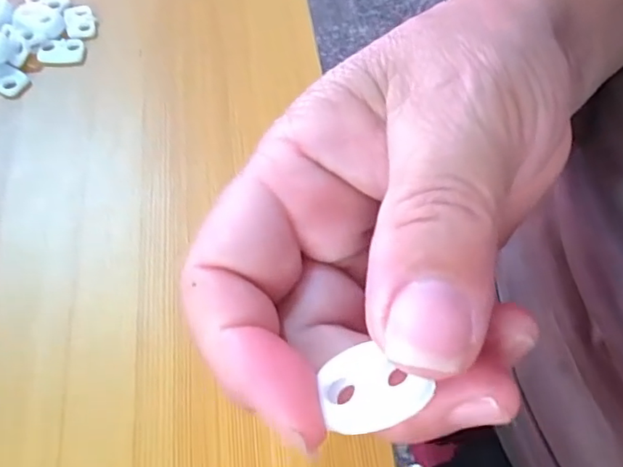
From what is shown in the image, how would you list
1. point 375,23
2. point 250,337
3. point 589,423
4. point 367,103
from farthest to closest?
point 375,23 → point 589,423 → point 367,103 → point 250,337

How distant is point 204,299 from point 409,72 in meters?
0.064

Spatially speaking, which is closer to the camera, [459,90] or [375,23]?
[459,90]

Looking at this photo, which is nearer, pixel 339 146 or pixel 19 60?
pixel 339 146

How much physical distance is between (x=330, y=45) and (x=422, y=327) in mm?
1000

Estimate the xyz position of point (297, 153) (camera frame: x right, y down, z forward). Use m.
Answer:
(-0.003, -0.017, 0.120)

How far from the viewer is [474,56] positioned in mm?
116

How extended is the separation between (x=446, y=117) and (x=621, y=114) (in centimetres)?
14.3

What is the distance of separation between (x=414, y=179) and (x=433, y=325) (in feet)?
0.093

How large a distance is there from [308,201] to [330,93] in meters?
0.026

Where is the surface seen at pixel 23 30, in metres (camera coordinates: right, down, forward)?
(-0.119, -0.084, 0.229)

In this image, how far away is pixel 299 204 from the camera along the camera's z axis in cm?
11.8

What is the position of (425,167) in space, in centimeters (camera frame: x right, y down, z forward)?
(2.1, -1.2, 10.4)

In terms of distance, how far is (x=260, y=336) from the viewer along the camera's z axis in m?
0.103

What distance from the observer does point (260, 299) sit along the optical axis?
0.363 ft

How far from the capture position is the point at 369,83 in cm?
12.3

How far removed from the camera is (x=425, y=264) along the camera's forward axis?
0.096 metres

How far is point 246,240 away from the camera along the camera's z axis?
113 mm

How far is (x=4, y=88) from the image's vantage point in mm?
219

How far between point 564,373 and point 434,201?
0.155 m

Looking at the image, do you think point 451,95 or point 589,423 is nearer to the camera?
point 451,95

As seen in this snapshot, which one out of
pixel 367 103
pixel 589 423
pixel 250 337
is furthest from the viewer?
pixel 589 423

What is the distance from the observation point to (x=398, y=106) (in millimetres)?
118
